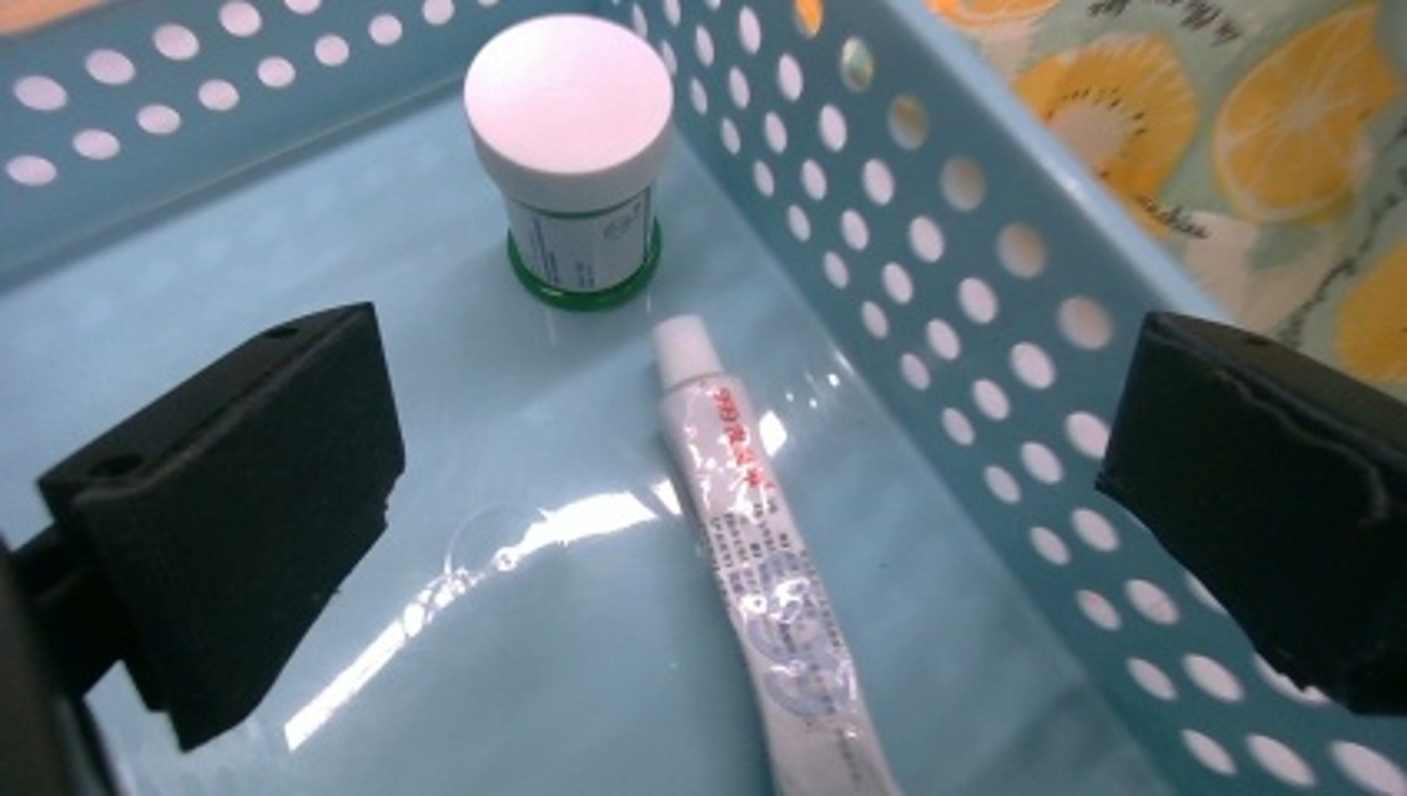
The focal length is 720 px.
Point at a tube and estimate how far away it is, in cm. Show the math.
Pixel: (754, 565)
Edges: (718, 581), (805, 549)
Size in pixels = √((805 − 718)² + (581 − 549)²) = 93 px
True size ≈ 1.9 cm
Distance = focal length × true size / size in pixels = 720 × 1.9 / 93 = 14.7 cm
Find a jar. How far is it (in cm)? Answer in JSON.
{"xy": [569, 160], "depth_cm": 13.5}
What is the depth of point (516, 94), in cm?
14.0
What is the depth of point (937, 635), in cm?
15.9
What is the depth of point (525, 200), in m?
0.144
